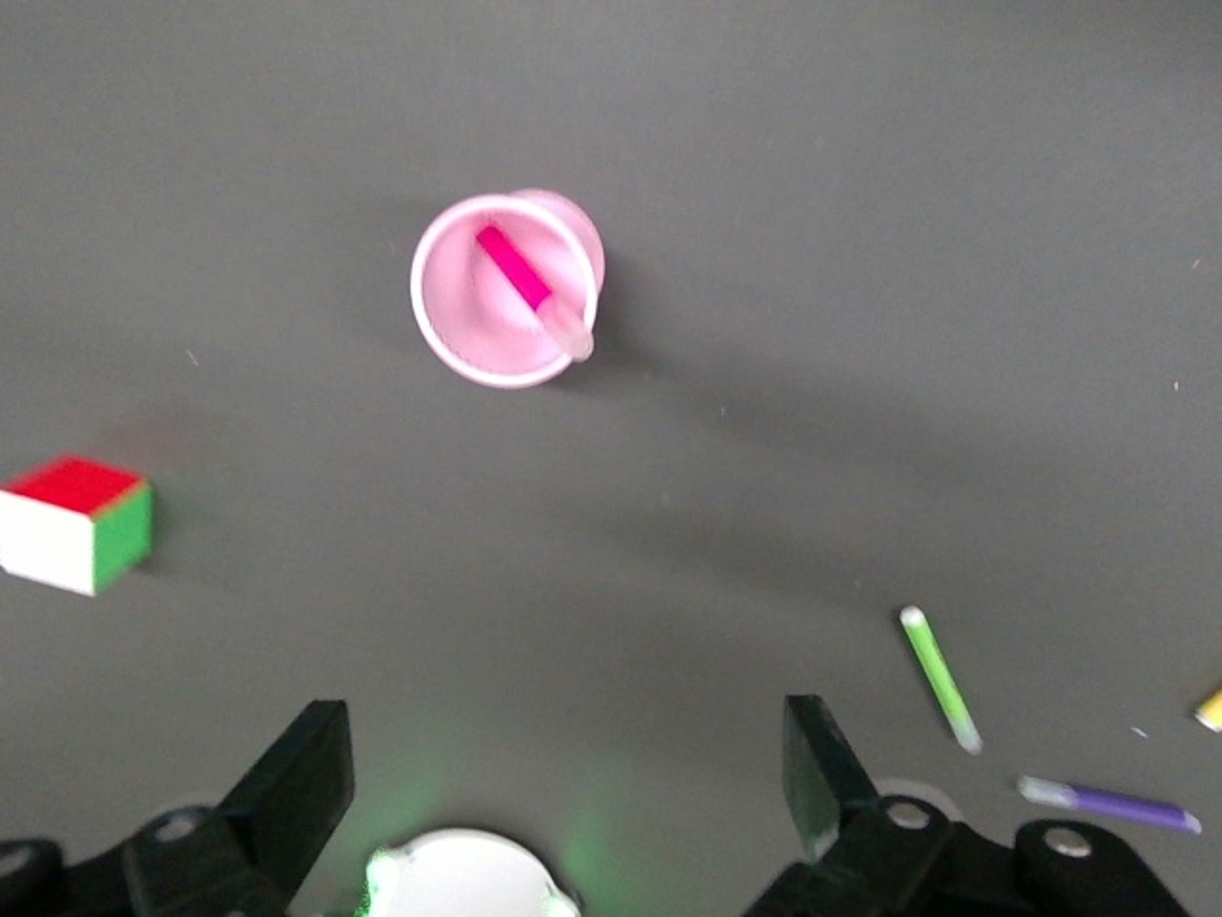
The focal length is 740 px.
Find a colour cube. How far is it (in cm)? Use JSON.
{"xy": [73, 514], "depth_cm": 46.8}
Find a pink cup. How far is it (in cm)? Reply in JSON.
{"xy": [478, 323], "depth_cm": 42.0}
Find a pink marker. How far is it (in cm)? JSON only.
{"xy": [562, 323], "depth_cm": 35.7}
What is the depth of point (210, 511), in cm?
52.7
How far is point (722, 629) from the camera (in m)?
0.537
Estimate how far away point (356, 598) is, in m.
0.548
